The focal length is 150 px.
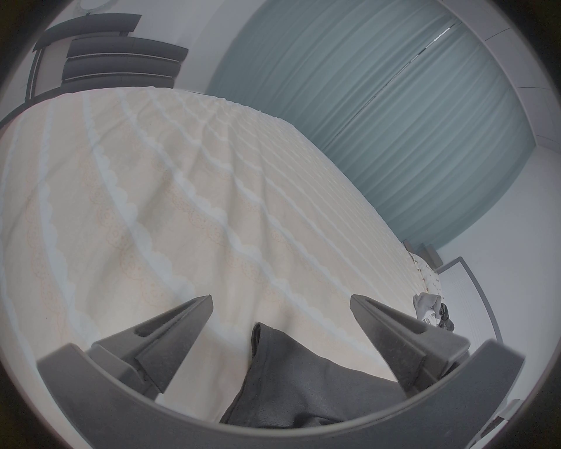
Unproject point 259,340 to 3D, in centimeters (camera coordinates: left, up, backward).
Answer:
(1.7, -10.0, -11.1)

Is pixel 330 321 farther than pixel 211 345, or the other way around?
pixel 330 321

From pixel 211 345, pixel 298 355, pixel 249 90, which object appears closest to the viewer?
pixel 211 345

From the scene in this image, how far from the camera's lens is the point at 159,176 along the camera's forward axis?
5.49 inches

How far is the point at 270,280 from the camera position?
16.0 centimetres

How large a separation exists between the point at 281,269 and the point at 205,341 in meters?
0.110

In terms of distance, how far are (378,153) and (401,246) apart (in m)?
0.839

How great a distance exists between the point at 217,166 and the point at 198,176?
1.68 inches

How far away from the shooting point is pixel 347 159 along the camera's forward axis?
4.211 ft

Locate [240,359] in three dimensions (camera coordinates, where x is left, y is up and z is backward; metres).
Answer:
(0.031, -0.109, -0.095)

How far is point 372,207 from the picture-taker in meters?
1.029

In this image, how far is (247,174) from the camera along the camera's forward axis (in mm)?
250

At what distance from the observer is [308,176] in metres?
0.459

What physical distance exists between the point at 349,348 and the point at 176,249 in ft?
0.799

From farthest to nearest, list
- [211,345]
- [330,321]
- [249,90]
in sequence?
1. [249,90]
2. [330,321]
3. [211,345]

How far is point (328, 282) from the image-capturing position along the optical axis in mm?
219

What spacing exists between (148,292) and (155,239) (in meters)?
0.046

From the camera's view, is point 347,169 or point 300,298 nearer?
point 300,298

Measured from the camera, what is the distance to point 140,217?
0.106 m

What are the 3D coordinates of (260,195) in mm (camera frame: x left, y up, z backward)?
(30, 45, -235)

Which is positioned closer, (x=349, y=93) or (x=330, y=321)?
(x=330, y=321)

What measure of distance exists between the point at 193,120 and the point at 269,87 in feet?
4.918

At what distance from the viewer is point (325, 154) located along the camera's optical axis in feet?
4.385
